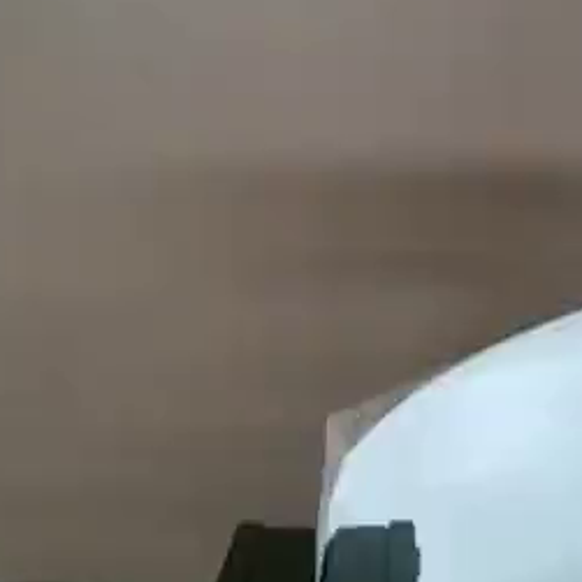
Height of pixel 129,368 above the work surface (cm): 0
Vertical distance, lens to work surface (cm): 25
